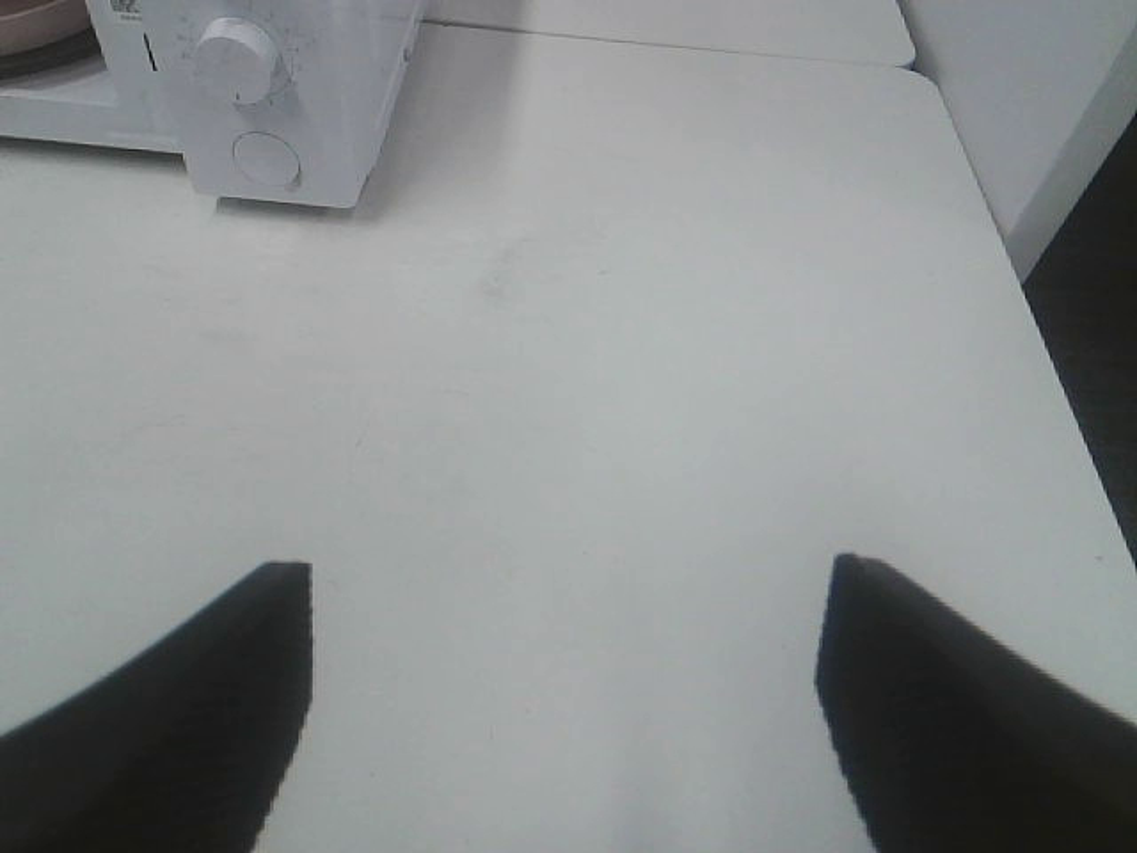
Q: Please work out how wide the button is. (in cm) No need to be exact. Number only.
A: 4
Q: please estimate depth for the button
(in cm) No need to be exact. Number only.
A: 49
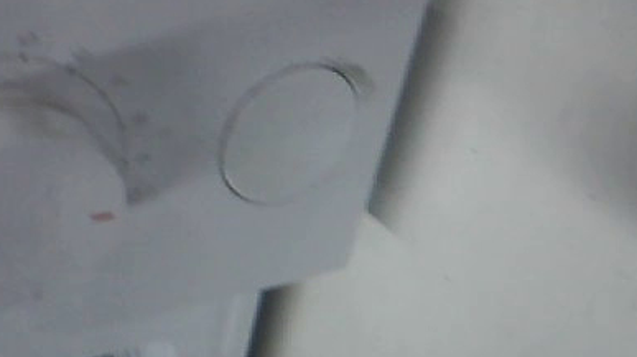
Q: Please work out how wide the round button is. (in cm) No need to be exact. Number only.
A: 4
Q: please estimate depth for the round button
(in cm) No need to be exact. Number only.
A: 18
